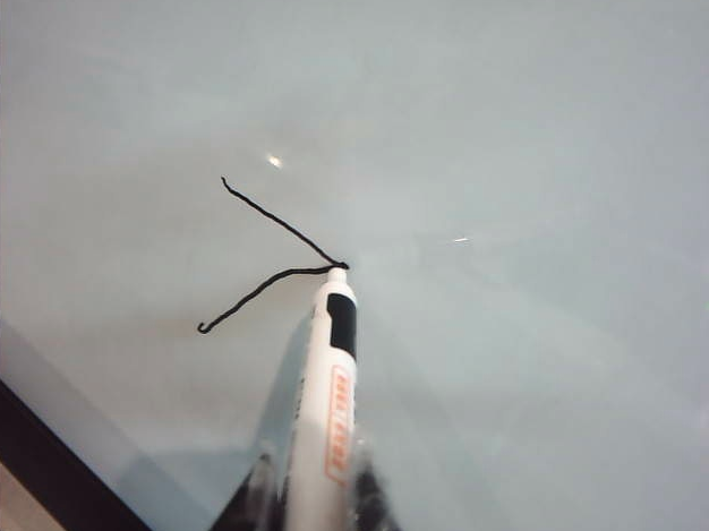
Please tell me the depth of the surface at (556, 116) as seen from the camera.
A: 29 millimeters B: 140 millimeters C: 64 millimeters D: 13 millimeters
Answer:
B
Please tell me the depth of the surface at (512, 66) as seen from the camera.
A: 69 millimeters B: 142 millimeters
Answer:
B
Please tell me the depth of the surface at (489, 455) as seen from the camera.
A: 131 millimeters B: 273 millimeters C: 189 millimeters
Answer:
C
Please tell me the depth of the surface at (460, 154) as seen from the camera.
A: 157 millimeters B: 76 millimeters
Answer:
A
Please tell me the depth of the surface at (612, 467) as seen from the camera.
A: 80 millimeters B: 340 millimeters C: 165 millimeters
Answer:
C
